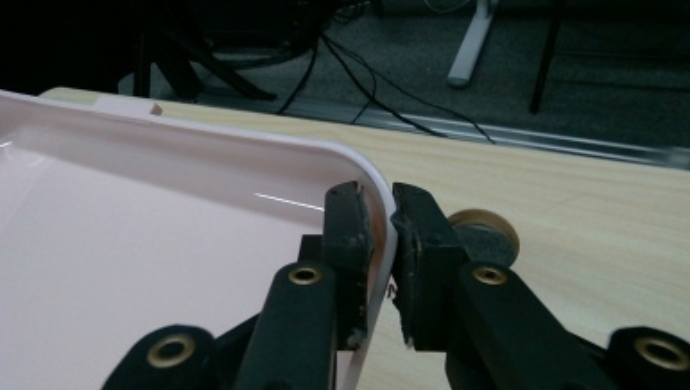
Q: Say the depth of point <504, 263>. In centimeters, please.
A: 24.2 cm
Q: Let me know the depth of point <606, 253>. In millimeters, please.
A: 227 mm
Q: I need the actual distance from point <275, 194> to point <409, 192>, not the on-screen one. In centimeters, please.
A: 8.0 cm
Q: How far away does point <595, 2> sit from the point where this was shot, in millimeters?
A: 1365 mm
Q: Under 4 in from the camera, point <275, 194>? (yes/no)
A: no
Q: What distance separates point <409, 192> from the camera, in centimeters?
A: 10.2 cm
